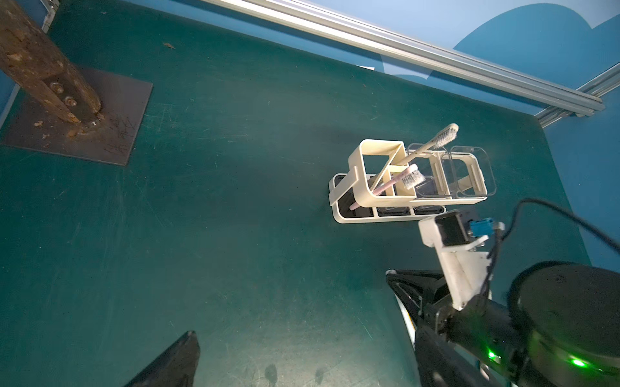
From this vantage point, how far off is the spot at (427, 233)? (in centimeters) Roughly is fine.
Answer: 23 cm.
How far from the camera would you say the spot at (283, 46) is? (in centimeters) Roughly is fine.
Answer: 44 cm.
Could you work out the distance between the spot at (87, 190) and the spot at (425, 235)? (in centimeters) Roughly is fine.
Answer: 42 cm.
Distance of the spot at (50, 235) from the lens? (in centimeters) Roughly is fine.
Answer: 26 cm.
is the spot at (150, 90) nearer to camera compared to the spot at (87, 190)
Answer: No.
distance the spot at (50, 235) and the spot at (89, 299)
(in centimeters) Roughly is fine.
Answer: 9 cm.
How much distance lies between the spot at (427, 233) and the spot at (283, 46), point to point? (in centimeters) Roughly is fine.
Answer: 43 cm.
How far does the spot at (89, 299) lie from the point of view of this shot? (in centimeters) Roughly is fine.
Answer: 26 cm.
